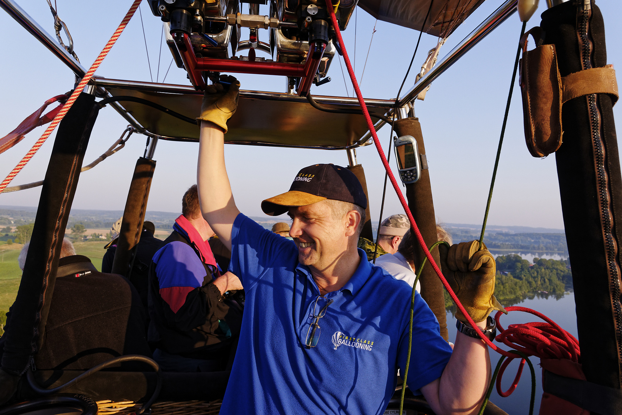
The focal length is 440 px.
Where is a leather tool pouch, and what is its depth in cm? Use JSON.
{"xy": [553, 92], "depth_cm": 81.4}
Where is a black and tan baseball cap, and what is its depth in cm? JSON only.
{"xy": [317, 189], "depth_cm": 123.6}
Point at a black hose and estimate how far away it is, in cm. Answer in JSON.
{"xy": [147, 102], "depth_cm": 148.8}
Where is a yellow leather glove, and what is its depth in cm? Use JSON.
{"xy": [471, 278], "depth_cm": 94.0}
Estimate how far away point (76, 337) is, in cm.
156.5
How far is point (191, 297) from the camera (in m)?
1.69
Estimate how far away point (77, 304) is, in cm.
161.6
